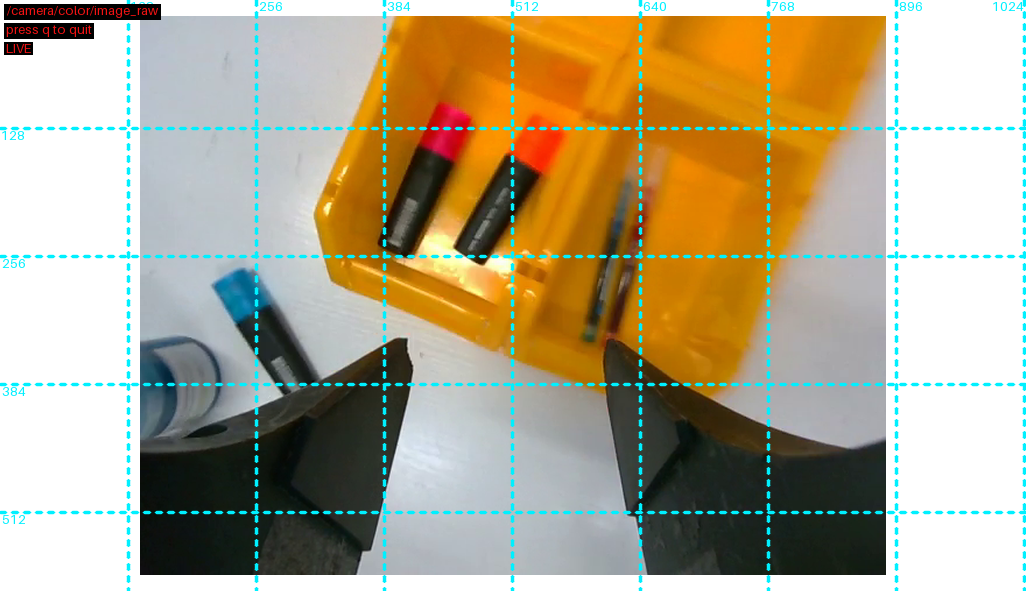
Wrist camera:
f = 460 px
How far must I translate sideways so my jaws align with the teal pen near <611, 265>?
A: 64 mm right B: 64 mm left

A: 64 mm right

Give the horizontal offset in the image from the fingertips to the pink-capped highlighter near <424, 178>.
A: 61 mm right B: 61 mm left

B: 61 mm left

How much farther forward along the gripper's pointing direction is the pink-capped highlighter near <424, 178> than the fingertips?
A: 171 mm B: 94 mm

A: 171 mm

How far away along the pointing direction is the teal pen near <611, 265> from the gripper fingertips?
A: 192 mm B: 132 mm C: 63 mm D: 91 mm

B: 132 mm

